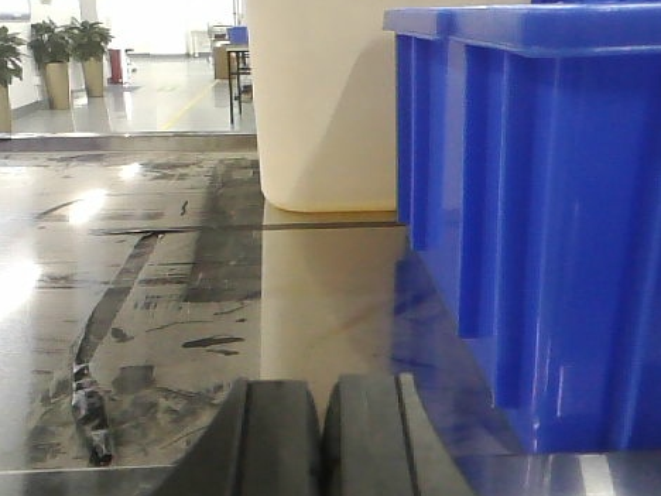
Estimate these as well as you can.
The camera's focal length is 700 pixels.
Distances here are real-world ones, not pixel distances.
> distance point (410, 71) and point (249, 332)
19.6 centimeters
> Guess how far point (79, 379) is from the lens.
34.1 centimeters
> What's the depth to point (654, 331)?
24.5 centimeters
